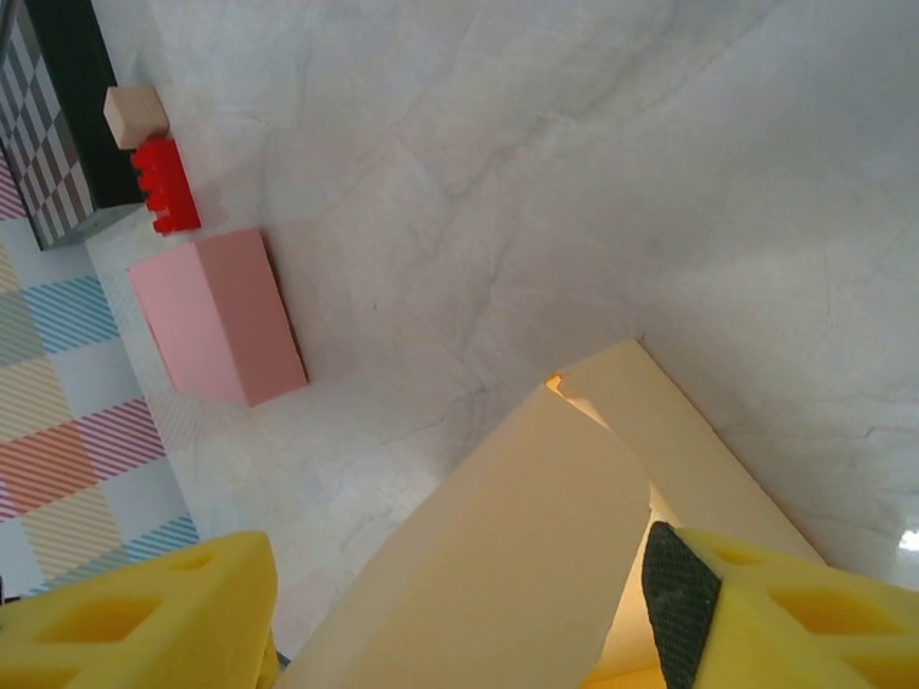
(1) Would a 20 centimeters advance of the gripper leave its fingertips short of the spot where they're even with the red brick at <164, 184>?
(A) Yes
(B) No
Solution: A
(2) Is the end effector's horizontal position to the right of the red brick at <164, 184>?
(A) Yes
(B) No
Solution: A
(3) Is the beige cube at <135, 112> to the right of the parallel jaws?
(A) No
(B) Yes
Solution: A
